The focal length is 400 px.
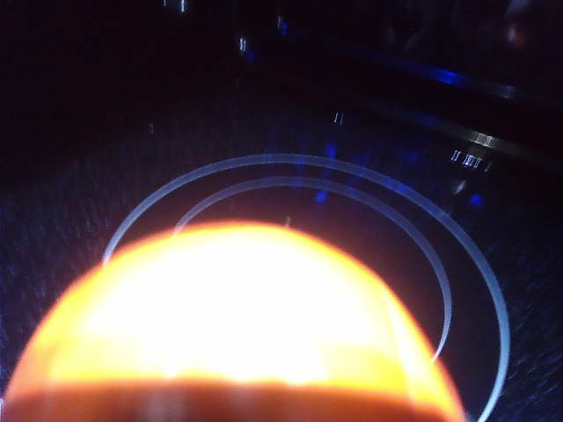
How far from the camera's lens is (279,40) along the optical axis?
31.7cm

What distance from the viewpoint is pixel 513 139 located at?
0.246m
